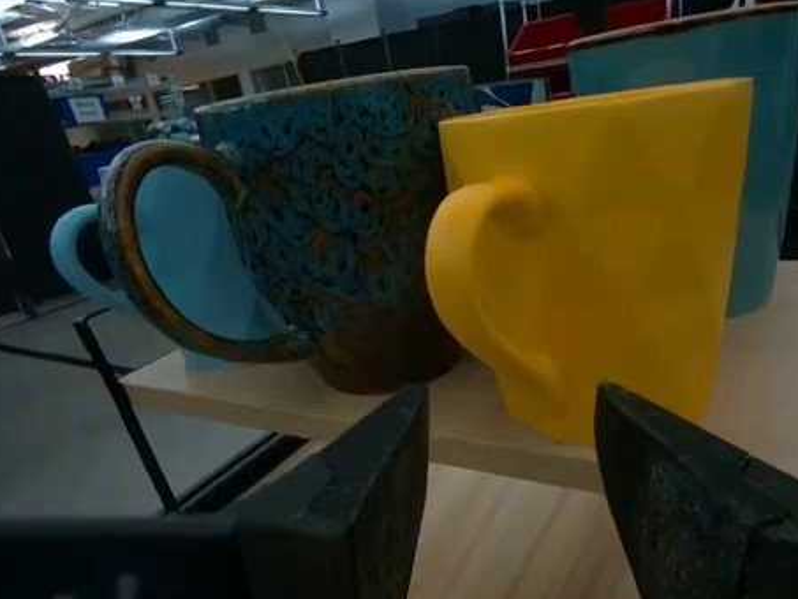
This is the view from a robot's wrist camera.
how much do we shift the wrist sideways to center the fingers on the blue mug @ (738, 43)
=> right by 83 mm
Tell me the sideways distance I'd have to cover to line up with the dark mug @ (316, 154).
=> left by 58 mm
How far in the gripper's pointing direction does the blue mug @ (738, 43) lie beyond the fingertips?
=> 123 mm
Along the approach direction, how far is the dark mug @ (316, 154) past the fingertips?
=> 85 mm
